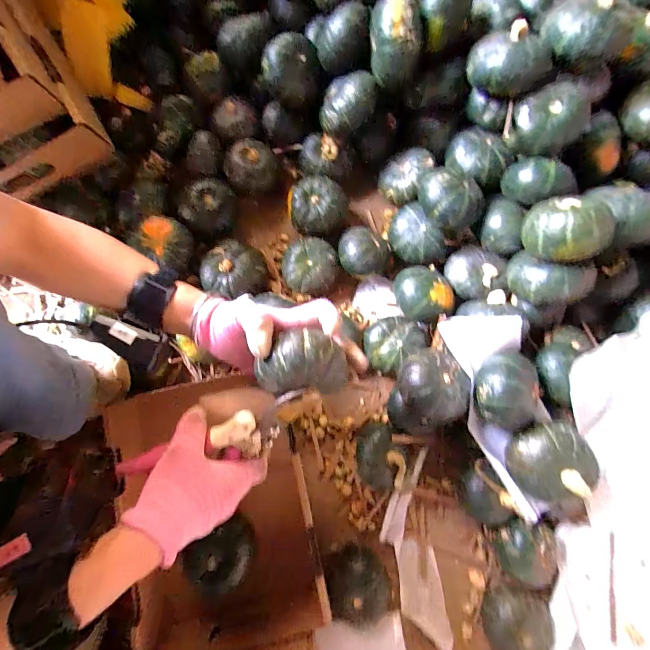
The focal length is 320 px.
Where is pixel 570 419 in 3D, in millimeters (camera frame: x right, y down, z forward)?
(306, 117, 430)

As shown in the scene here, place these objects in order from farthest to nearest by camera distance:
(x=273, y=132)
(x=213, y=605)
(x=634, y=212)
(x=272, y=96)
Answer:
1. (x=273, y=132)
2. (x=272, y=96)
3. (x=213, y=605)
4. (x=634, y=212)

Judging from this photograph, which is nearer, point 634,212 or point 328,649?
point 634,212

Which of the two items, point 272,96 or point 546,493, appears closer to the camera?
point 546,493

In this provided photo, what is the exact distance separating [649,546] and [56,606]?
65.5 cm

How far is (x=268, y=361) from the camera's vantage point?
0.277m

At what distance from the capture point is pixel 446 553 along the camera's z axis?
1.535ft

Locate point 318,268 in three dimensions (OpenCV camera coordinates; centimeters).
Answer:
(-1.1, -8.5, 47.7)

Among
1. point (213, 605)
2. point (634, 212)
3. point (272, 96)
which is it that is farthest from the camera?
point (272, 96)

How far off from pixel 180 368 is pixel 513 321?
453 mm

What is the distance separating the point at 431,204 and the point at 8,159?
512mm

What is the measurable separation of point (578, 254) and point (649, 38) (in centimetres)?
31.1

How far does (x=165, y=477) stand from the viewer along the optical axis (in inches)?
10.41

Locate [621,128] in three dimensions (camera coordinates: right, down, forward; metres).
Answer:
(0.377, -0.253, 0.422)

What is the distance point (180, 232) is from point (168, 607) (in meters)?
0.498

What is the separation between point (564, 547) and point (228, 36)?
845 millimetres

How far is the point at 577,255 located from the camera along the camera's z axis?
0.371m

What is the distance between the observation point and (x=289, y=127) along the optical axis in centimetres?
51.7

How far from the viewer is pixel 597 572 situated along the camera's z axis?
1.495 feet

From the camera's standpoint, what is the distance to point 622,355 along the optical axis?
16.52 inches

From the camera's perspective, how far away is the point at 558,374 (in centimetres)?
41.9

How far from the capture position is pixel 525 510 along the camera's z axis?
0.413 metres

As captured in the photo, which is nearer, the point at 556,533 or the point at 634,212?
the point at 634,212
